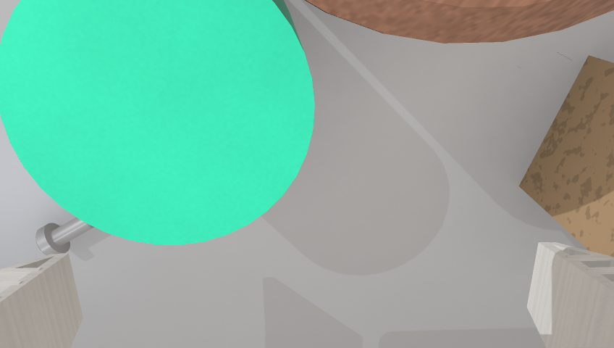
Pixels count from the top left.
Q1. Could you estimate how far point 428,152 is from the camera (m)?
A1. about 0.174 m

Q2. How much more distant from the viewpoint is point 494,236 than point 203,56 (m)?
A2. about 0.101 m

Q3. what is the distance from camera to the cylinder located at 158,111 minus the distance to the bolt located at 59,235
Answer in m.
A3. about -0.076 m

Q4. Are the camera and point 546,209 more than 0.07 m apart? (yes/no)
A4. yes

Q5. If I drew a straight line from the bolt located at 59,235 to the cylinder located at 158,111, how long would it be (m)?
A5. about 0.099 m

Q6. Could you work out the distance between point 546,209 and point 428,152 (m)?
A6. about 0.042 m

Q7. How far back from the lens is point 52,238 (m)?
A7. about 0.168 m

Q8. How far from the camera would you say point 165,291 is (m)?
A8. about 0.189 m

